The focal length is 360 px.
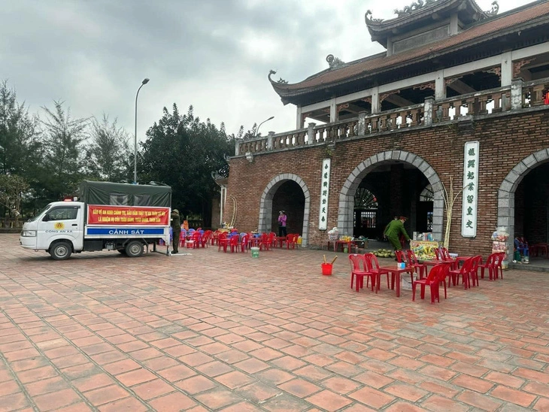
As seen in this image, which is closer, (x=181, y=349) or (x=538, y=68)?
(x=181, y=349)

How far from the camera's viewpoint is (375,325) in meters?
4.65

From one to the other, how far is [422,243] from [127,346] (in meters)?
8.00

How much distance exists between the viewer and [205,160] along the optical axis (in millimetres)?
27500

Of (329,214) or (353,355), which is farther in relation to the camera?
(329,214)

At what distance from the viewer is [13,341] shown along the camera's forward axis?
381cm

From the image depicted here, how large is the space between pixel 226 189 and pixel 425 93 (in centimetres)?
1126

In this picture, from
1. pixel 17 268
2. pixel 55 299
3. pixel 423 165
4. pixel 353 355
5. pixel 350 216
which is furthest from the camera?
pixel 350 216

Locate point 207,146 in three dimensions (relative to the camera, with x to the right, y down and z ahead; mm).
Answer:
(-5272, -4736, 28172)

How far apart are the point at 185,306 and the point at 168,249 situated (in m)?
7.65

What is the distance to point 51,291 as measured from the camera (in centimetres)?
621

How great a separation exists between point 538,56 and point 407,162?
5051 mm

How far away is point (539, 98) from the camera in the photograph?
383 inches

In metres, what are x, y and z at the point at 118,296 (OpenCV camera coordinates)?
(-2.60, 1.51, 5.93)

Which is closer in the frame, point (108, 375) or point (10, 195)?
point (108, 375)

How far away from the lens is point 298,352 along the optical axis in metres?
3.64

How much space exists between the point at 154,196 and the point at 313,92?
9.62m

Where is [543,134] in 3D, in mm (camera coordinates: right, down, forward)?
(7176, -1897, 9492)

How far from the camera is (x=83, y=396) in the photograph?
2.69m

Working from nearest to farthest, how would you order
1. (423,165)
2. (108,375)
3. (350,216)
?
(108,375)
(423,165)
(350,216)

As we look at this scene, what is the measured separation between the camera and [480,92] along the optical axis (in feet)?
35.4

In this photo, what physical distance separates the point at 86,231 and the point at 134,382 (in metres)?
8.73

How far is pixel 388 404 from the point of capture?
2.67 meters
